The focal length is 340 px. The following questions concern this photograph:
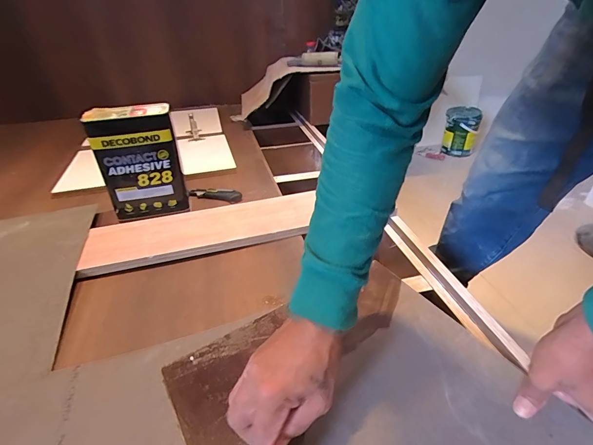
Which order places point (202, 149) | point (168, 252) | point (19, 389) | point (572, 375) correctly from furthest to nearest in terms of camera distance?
point (202, 149)
point (168, 252)
point (19, 389)
point (572, 375)

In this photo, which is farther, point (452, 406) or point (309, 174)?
point (309, 174)

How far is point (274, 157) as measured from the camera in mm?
1252

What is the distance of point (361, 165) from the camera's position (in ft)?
1.10

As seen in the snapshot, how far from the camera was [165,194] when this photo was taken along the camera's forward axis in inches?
32.15

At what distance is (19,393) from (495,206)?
79.7cm

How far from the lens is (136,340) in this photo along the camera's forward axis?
0.53 m

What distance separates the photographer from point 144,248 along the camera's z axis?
689mm

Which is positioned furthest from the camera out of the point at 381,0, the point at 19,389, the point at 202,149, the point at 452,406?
the point at 202,149

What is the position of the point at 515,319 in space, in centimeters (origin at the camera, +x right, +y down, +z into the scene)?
(90.6, 40.1, 140.7)

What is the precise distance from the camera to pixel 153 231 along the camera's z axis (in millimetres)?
750

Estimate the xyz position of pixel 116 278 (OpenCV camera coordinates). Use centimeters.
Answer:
(-34.9, 10.9, 66.0)

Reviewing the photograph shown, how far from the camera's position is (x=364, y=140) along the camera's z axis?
331 mm

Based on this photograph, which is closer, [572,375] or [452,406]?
[572,375]

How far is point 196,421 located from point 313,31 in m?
1.61

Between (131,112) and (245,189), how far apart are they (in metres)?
0.33

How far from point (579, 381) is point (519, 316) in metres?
1.24

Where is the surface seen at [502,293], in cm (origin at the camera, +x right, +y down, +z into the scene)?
(88.2, 30.5, 145.7)

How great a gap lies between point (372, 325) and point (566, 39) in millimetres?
461

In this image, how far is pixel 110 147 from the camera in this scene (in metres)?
0.73

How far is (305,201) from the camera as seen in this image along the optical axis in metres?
0.82

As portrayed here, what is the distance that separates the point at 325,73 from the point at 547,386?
50.80 inches
